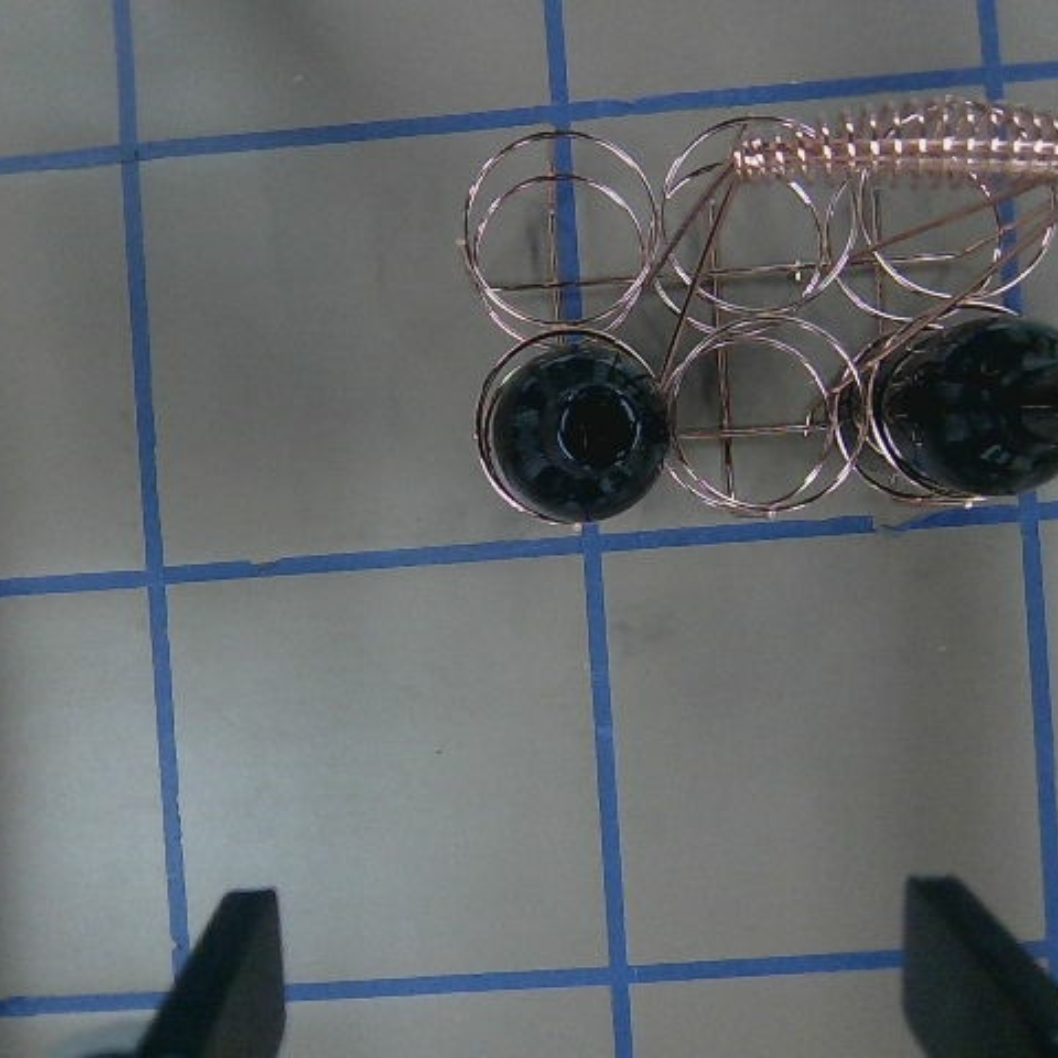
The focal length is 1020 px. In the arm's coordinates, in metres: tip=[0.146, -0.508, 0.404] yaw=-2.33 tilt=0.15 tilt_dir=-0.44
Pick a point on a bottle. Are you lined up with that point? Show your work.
Bottle: at (986, 408)
Going straight down, the gripper lands at: (570, 671)
Gap right in the picture ≈ 0.159 m
Gap up in the picture ≈ 0.114 m
Picture right, in the arm's axes = (cos(yaw), sin(yaw)) = (cos(-2.33), sin(-2.33)) = (-0.688, -0.725)
Picture up, in the arm's axes = (-sin(yaw), cos(yaw)) = (0.725, -0.688)
Move = gap right × picture right + gap up × picture up = 0.159 × (-0.688, -0.725) + 0.114 × (0.725, -0.688) = (-0.027, -0.194) m
Target = tip + move = (0.146, -0.508) + (-0.027, -0.194) = (0.119, -0.702) m
Distance to move = √((-0.027)² + (-0.194)²) = 0.196 m
Lined up (within 0.02 m)? 0.196 ≥ 0.02, so no
